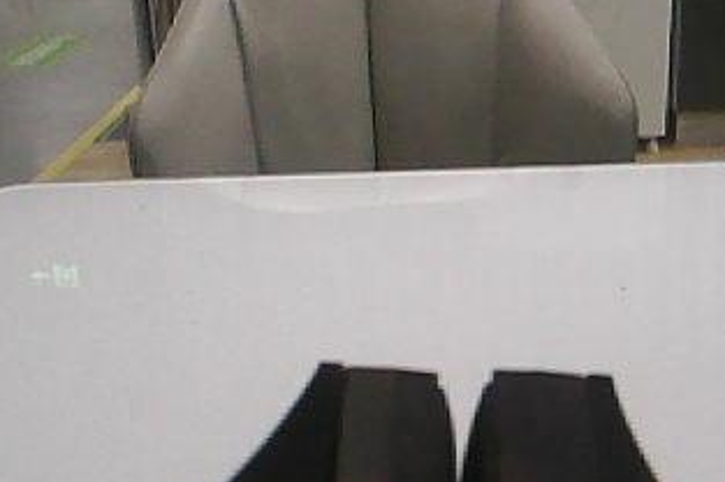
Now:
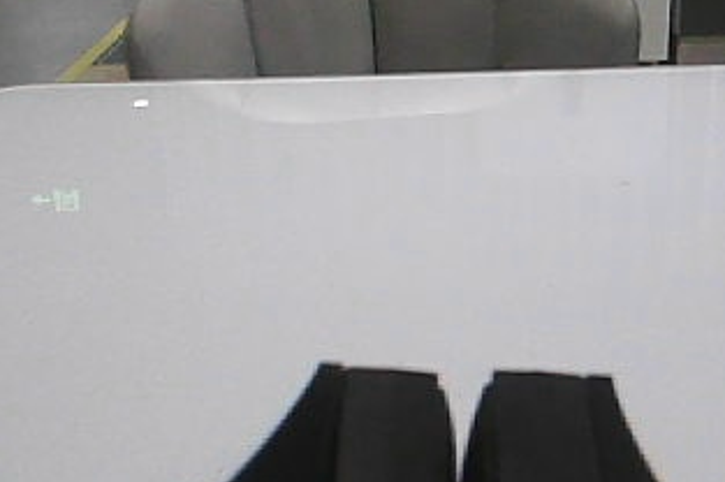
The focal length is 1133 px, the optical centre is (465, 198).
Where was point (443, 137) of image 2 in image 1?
[444, 237]
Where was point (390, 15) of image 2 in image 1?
[390, 107]
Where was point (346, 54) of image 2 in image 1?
[347, 146]
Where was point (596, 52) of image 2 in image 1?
[594, 144]
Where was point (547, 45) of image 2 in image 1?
[546, 134]
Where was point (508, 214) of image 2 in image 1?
[508, 319]
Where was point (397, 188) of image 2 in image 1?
[398, 292]
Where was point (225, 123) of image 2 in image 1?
[228, 222]
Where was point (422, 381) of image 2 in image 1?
on the gripper
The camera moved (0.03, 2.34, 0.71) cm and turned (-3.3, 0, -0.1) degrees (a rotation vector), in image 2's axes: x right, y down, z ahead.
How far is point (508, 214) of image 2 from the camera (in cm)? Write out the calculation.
In image 1: (508, 319)
Lens distortion: small
Corrected for the turn = (508, 319) rotated by (3.3, 0, 0.1) degrees = (508, 253)
Shift in y = 253 - 214 = 39 px
Pixels from centre = 253 - 198 = 55 px
Depth = (focal length * move down - pixels from centre * move ahead) / shift = (1133 * 2.34 - 55 * 0.71) / 39 = (2651.22 - 39.05) / 39 = 2612.17 / 39 = 67.0 cm
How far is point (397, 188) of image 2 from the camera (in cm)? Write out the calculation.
In image 1: (398, 292)
Lens distortion: small
Corrected for the turn = (398, 292) rotated by (3.3, 0, 0.1) degrees = (398, 226)
Shift in y = 226 - 188 = 38 px
Pixels from centre = 226 - 198 = 28 px
Depth = (focal length * move down - pixels from centre * move ahead) / shift = (1133 * 2.34 - 28 * 0.71) / 38 = (2651.22 - 19.88) / 38 = 2631.34 / 38 = 69.2 cm
